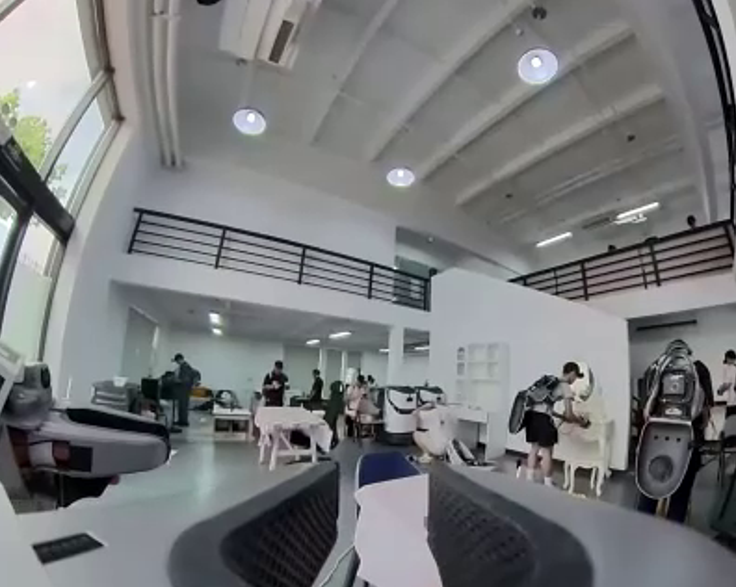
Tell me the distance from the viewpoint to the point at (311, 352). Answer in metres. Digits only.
8.501
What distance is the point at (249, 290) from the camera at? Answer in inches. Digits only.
180.9
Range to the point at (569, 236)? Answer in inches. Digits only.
292.6
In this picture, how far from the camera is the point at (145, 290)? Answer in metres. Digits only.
4.598
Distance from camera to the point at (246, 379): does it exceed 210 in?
yes
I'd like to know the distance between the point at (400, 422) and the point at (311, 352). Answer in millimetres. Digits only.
4649
